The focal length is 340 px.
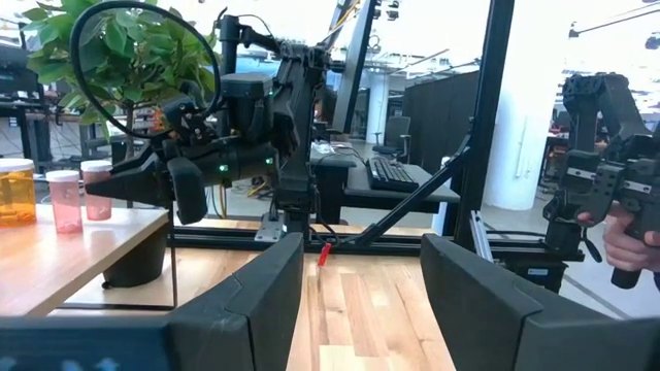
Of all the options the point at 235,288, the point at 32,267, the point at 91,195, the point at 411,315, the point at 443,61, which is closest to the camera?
the point at 235,288

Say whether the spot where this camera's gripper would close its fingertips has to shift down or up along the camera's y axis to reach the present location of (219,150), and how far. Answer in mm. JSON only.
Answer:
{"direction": "up", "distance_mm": 63}

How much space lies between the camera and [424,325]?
47.6cm

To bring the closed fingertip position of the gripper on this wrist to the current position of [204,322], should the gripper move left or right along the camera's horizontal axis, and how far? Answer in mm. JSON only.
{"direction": "left", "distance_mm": 27}

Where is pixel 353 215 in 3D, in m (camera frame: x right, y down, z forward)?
(0.061, 0.083, 1.008)

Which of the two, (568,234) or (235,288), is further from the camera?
(568,234)

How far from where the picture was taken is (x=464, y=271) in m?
0.08

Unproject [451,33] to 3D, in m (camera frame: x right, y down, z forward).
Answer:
(1.584, -2.078, 4.445)

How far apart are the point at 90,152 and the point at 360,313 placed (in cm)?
420.0

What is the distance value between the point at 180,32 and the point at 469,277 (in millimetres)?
479

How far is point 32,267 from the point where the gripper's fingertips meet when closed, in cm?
30.8

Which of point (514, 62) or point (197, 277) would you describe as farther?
point (514, 62)

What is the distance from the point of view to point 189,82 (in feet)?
1.55

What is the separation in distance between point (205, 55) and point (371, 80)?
13.844ft

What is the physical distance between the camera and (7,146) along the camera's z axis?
3435 millimetres

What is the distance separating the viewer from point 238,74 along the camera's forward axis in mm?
409

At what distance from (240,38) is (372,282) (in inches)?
32.30

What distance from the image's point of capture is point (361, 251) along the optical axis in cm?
70.2

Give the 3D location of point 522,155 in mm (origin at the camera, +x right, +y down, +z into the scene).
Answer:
(2157, -380, 3780)

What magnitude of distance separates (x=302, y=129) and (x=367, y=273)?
0.30 metres

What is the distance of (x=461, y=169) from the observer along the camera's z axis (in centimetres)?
69.0

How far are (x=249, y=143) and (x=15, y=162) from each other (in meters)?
0.24

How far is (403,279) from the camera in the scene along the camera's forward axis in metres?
0.60

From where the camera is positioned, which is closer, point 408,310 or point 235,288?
point 235,288

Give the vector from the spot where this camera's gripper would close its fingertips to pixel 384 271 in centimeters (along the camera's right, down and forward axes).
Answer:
(8.6, 13.8, 52.0)

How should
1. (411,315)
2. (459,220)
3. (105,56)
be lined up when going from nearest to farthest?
(105,56)
(411,315)
(459,220)

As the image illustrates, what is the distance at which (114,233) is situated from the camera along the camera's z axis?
1.166 feet
